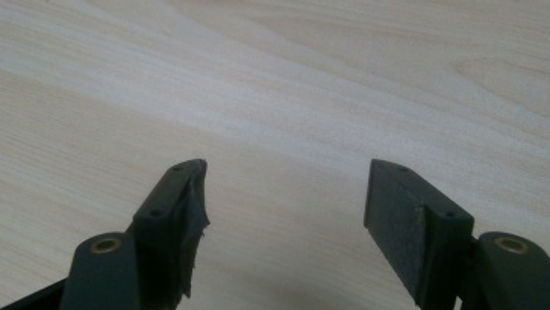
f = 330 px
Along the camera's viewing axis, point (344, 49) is 15.8 cm out.
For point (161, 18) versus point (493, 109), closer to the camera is point (493, 109).
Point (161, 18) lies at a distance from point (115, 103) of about 5.0 cm.
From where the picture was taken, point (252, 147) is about 15.3 cm away.
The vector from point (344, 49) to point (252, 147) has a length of 6.4 cm.
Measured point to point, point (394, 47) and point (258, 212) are 9.8 cm apart.
